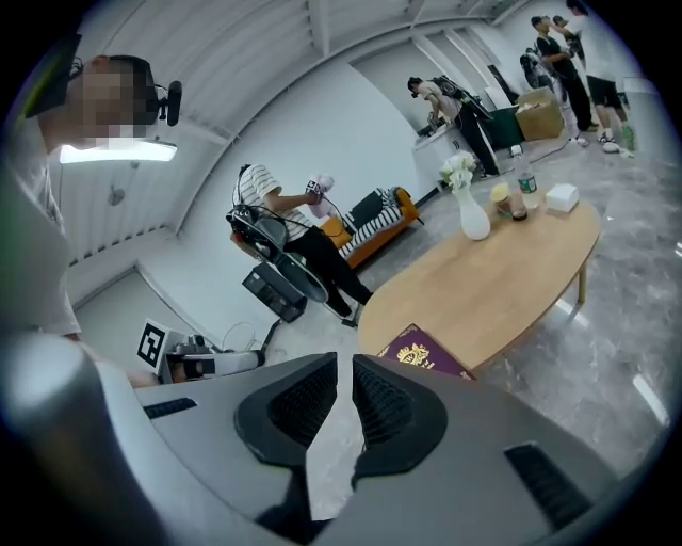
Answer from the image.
(1) How far from the camera would you say the orange sofa @ column 373, row 228 is in metres? Return JSON.
Solution: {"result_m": 1.78}
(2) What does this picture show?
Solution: A fisheye view over a gripper shows a bright white room with a wooden table holding a vase of flowers and other items, while several people stand around, some wearing backpack-like gear.
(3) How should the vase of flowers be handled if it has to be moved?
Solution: Grip it gently around its body and keep it upright so it doesn't tip over.
(4) Find the real distance, not the image one, between the orange sofa @ column 373, row 228 and the spot at column 241, row 334. Measure in metres. Return JSON.
Solution: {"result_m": 2.56}
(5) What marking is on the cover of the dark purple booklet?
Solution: A gold emblem
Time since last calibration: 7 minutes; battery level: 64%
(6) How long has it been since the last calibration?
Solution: It has been 7 minutes since the last calibration.
